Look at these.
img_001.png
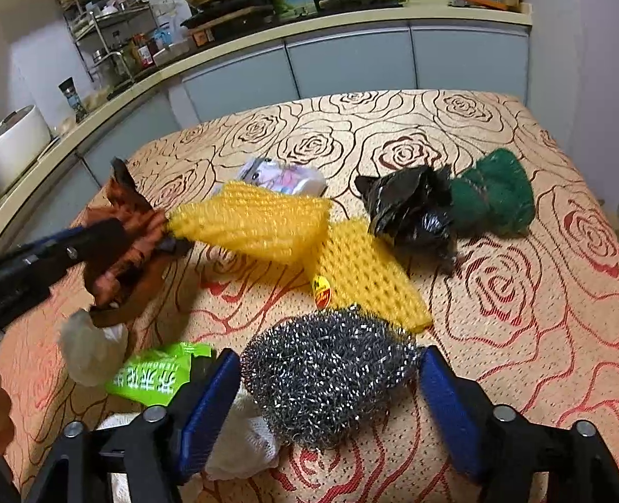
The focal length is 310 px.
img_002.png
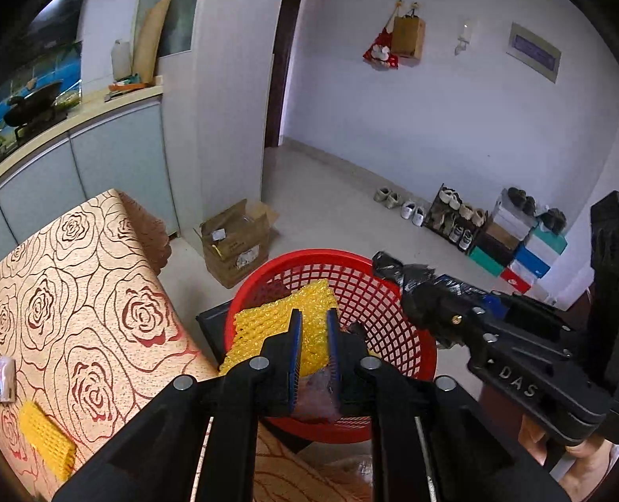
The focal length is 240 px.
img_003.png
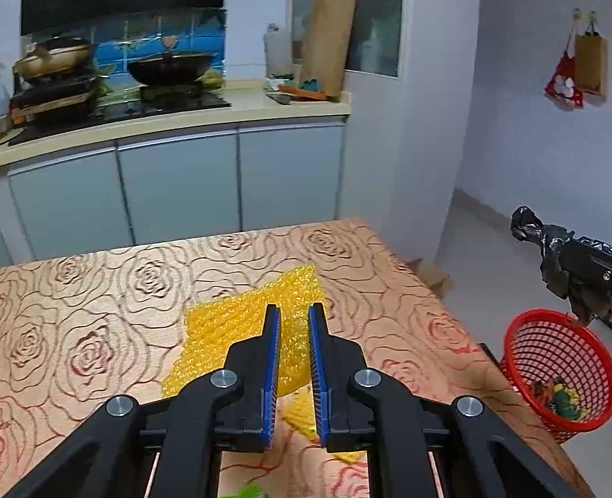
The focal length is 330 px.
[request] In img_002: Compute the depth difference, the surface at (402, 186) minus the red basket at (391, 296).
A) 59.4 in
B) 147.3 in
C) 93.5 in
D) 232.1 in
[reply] A) 59.4 in
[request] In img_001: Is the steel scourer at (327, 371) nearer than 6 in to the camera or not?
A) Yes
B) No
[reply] A) Yes
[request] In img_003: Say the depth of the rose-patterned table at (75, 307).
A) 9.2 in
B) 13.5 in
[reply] B) 13.5 in
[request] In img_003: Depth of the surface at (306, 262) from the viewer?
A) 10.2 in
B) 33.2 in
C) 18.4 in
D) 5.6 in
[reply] C) 18.4 in
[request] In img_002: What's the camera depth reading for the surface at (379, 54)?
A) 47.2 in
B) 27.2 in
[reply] A) 47.2 in
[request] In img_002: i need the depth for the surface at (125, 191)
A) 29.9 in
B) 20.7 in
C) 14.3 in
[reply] A) 29.9 in
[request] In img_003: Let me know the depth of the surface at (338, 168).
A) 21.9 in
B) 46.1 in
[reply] B) 46.1 in
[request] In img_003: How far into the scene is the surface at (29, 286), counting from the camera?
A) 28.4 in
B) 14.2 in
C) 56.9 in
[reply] B) 14.2 in
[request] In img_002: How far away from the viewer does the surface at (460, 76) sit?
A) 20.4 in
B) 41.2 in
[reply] B) 41.2 in
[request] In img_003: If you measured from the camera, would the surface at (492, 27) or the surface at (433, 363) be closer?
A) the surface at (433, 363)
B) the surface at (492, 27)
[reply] A) the surface at (433, 363)
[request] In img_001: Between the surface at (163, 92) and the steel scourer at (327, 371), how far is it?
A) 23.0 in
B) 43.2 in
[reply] B) 43.2 in
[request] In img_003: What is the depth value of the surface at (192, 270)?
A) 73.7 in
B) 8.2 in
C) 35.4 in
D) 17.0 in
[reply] D) 17.0 in
